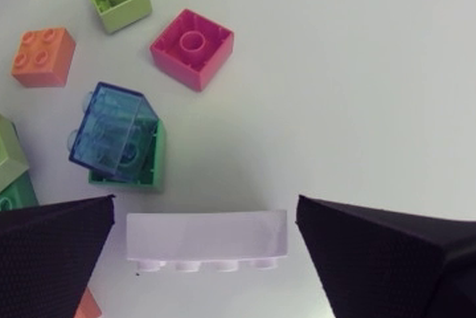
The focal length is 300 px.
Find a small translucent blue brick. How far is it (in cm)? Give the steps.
Pixel: (110, 149)
Edge pixels: (100, 172), (132, 91)
Apparent span = √((132 − 100)² + (172 − 91)²) = 87 px
Actual span ≈ 3.1 cm
Distance from the camera = focal length × actual span ÷ apparent span = 300 × 3.1 ÷ 87 = 10.7 cm
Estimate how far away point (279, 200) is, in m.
0.143
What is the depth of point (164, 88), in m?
0.164
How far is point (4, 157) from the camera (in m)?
0.110
